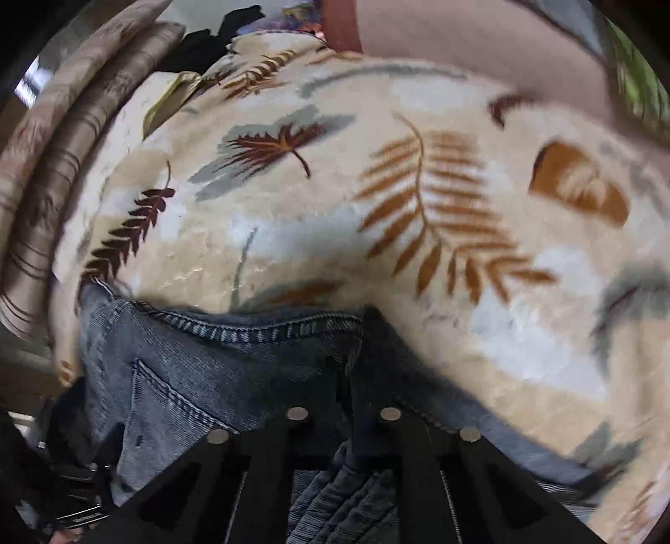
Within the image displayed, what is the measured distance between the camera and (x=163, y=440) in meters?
0.106

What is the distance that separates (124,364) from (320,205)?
16.9 cm

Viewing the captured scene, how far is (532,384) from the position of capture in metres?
0.108

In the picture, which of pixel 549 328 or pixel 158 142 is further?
pixel 158 142

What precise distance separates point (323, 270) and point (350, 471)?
0.112m

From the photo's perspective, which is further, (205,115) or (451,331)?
(205,115)

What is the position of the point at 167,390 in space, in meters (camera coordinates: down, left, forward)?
(0.053, 0.096, 0.112)

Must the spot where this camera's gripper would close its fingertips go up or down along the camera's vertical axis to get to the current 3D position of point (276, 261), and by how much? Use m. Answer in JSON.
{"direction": "up", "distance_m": 0.057}

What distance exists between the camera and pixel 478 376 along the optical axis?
117 mm

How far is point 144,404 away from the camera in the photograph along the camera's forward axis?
0.110m

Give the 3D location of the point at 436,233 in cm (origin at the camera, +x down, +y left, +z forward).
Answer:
(-3.8, -6.0, 14.9)

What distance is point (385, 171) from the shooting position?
171 mm

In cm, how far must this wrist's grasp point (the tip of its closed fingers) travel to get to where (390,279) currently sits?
5.5

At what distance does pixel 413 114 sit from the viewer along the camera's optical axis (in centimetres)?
19.0

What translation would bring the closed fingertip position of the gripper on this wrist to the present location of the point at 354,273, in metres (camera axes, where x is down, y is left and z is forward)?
(-0.049, -0.008, 0.020)

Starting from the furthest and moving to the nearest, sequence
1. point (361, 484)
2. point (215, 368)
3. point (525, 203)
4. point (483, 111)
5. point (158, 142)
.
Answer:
1. point (158, 142)
2. point (483, 111)
3. point (525, 203)
4. point (215, 368)
5. point (361, 484)

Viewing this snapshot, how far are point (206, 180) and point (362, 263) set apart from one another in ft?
0.584

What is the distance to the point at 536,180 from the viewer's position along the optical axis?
0.483 ft

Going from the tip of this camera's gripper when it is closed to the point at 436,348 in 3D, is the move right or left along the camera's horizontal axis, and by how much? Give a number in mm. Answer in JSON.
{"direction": "right", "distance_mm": 50}

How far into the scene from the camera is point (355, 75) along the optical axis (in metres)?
0.234

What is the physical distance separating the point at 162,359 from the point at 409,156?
21.6 centimetres

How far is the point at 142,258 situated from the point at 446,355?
26.8cm

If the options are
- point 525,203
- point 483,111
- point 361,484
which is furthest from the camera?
point 483,111

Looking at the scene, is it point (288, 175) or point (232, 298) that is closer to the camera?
point (232, 298)

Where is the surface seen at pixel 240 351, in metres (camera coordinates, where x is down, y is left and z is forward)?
(0.030, 0.051, 0.125)

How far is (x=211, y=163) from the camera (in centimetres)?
21.7

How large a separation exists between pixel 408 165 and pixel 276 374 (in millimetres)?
166
